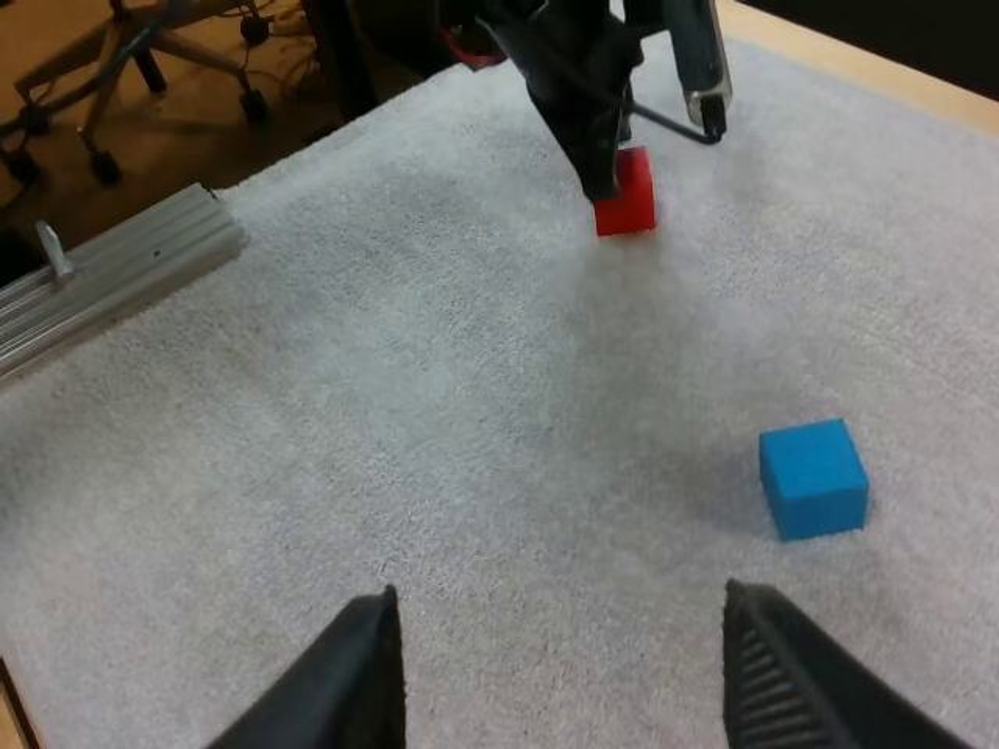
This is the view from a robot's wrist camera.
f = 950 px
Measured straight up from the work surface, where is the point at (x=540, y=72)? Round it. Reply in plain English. Its height is 0.14 metres.
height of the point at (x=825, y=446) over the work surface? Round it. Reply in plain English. Its height is 0.04 metres.
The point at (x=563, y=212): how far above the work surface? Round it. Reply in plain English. Its height is 0.00 metres.
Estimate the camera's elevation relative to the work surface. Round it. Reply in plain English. It's 0.42 metres up.
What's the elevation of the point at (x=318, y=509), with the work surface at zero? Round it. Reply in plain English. Its height is 0.00 metres.
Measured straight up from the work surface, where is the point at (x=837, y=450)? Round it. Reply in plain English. Its height is 0.04 metres.
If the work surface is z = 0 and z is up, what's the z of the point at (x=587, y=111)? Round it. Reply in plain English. Its height is 0.11 metres.
